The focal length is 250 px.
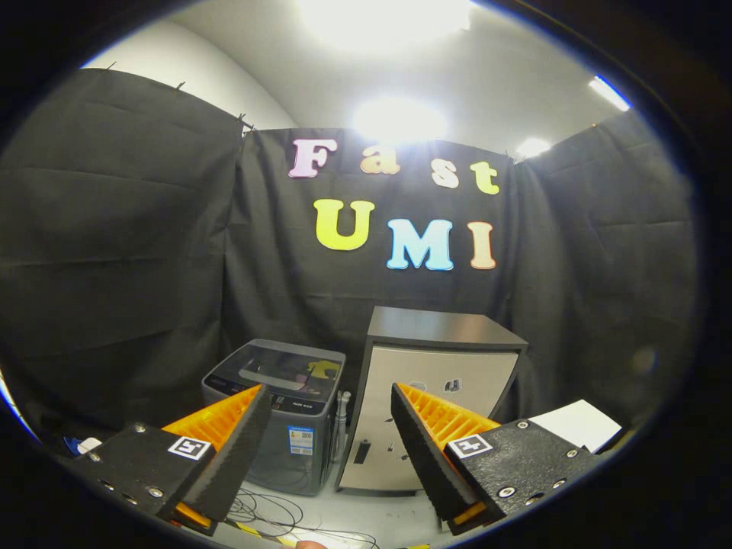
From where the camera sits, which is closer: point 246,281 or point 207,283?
point 207,283

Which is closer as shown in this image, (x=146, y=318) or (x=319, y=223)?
(x=146, y=318)

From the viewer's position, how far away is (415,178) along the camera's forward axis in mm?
1330

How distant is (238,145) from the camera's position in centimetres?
114.8

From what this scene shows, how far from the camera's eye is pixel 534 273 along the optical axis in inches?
44.10

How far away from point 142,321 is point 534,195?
206.2 centimetres

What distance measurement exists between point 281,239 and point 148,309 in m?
0.770

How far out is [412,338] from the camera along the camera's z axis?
18.62 inches

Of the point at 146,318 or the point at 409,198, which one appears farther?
the point at 409,198

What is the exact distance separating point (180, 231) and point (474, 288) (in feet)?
4.800

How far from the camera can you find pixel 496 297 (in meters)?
1.249

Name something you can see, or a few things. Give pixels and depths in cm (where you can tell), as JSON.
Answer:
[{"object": "white sheet", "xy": [577, 425]}, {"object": "beige cabinet", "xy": [384, 395], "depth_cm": 48.5}, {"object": "small grey washing machine", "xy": [280, 416]}]

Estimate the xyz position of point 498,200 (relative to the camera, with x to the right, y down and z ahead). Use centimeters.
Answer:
(82.3, -51.8, 132.0)

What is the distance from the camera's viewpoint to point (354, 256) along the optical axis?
130.5cm

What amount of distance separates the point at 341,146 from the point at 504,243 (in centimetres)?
115.2

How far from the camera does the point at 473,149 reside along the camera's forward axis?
4.459 feet

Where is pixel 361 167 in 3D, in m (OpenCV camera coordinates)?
(-0.008, -0.711, 1.326)

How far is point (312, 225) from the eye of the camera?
128.6 cm
